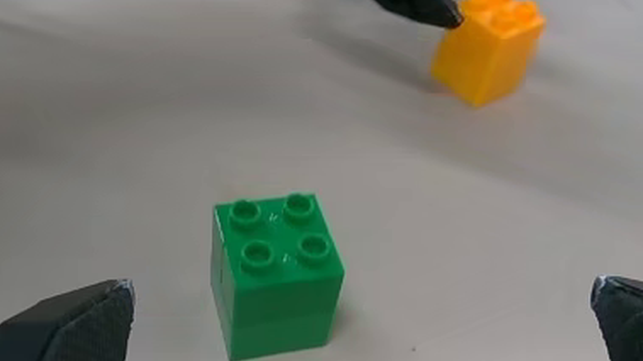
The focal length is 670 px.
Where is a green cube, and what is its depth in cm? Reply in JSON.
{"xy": [277, 266], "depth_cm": 17.8}
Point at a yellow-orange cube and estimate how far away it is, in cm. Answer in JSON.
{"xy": [484, 55], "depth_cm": 27.2}
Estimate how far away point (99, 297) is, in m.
0.091
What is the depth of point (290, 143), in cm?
25.7
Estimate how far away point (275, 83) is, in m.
0.281
